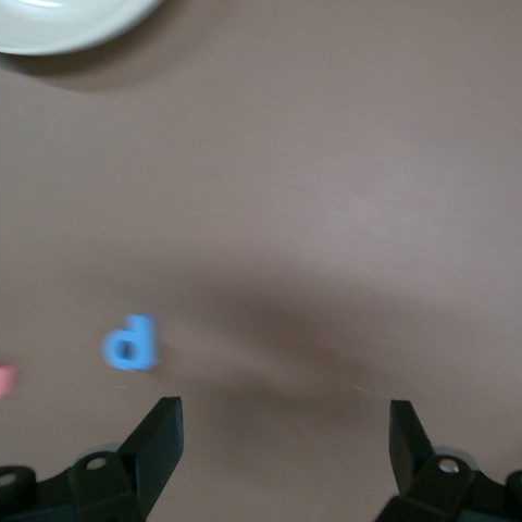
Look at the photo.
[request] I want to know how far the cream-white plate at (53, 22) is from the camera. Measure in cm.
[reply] About 25.0 centimetres
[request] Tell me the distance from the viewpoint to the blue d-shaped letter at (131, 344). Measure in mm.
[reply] About 258 millimetres
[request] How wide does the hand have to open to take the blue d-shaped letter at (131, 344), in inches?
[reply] About 1.3 inches
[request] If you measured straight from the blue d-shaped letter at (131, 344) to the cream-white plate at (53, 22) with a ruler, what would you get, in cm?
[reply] About 19.9 centimetres
